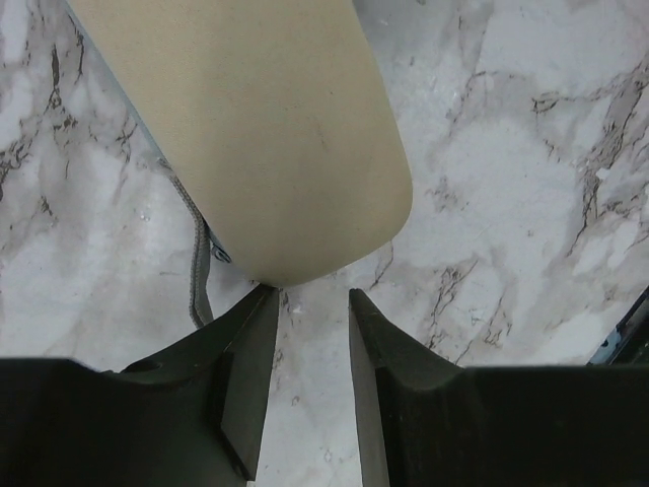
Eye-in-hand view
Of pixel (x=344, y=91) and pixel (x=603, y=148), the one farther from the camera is pixel (x=603, y=148).
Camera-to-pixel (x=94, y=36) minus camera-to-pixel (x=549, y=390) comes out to 6.7cm.
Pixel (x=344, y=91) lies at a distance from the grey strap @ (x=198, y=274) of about 10.0cm.
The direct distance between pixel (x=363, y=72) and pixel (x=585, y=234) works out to 16.3cm.
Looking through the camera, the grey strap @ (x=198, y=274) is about 16.8cm away.
